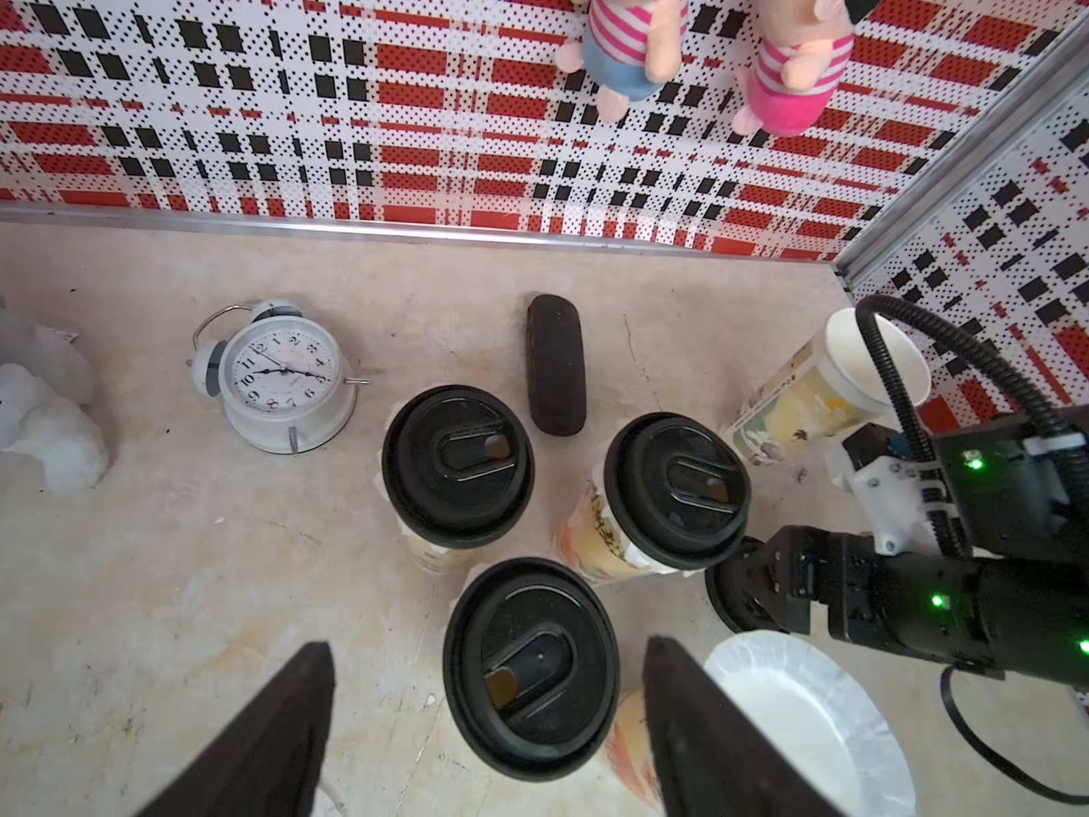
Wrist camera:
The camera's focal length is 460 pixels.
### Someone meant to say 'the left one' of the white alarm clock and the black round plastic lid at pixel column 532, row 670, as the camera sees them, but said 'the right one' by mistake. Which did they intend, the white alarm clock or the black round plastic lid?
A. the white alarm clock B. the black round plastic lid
A

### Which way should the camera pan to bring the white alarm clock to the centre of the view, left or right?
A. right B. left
B

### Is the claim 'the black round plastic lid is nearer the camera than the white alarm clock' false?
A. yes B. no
B

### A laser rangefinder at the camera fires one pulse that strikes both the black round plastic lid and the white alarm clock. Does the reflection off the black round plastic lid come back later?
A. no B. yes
A

